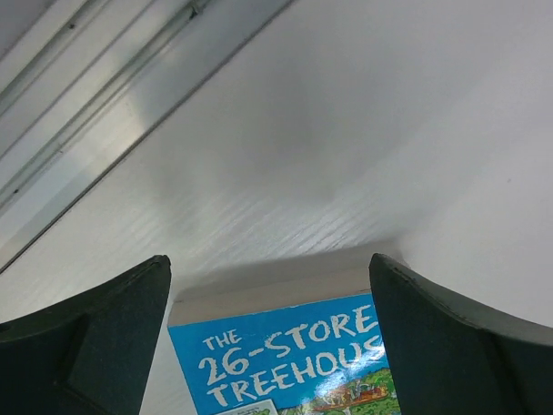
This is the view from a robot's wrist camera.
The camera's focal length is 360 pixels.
The blue book near x=301, y=370 sits 19.0 cm from the camera.
In the photo, the blue book near x=301, y=370 is found to the right of the gripper.
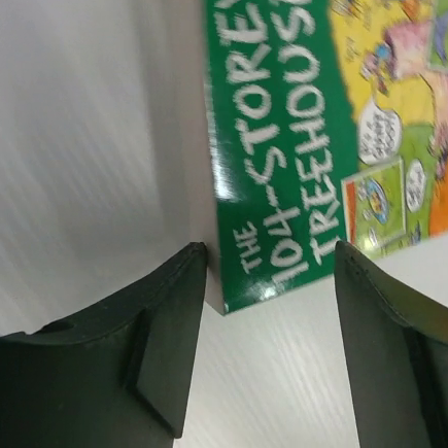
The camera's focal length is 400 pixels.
The green book near x=363, y=77 sits 16.1 cm from the camera.
In the photo, the green book near x=363, y=77 is found to the right of the gripper.
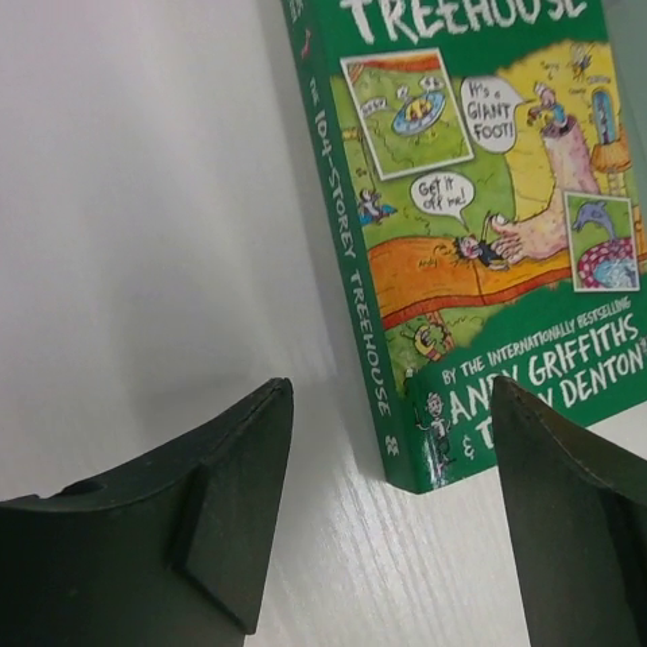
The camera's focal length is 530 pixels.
The green book near x=475, y=165 sits 17.4 cm from the camera.
In the photo, the green book near x=475, y=165 is found to the right of the gripper.
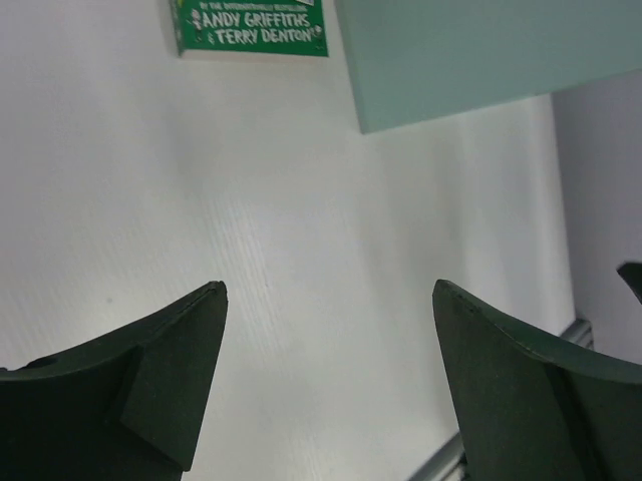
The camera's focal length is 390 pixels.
The green book near x=242, y=29 sits 31.0 cm from the camera.
In the photo, the green book near x=242, y=29 is found to the left of the gripper.
